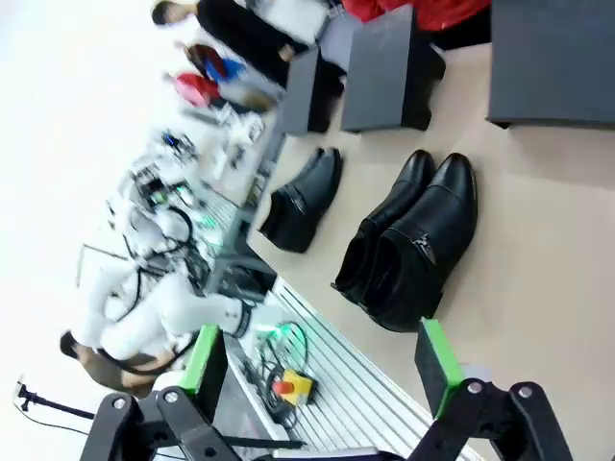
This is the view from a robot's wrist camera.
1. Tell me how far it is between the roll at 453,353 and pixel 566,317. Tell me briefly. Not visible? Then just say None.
None
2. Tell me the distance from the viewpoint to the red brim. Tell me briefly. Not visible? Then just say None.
None
